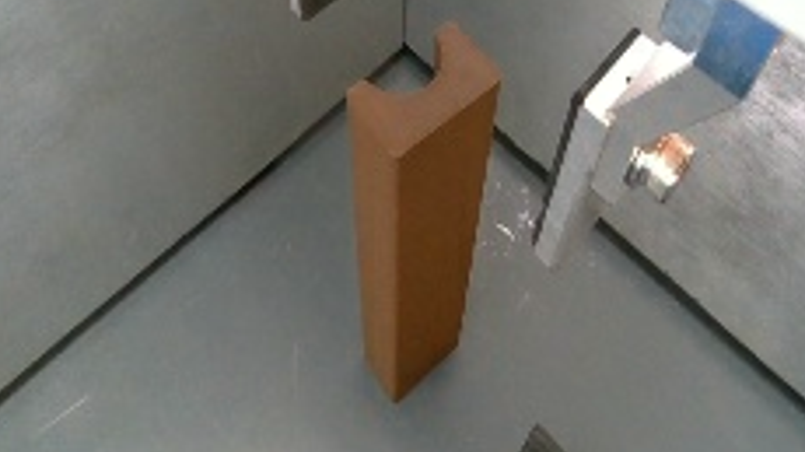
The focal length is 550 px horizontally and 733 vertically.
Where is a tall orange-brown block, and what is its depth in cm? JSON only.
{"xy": [418, 215], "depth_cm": 20.0}
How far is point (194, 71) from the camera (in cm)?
33.1
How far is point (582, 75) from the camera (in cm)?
34.2
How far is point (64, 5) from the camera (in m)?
0.29
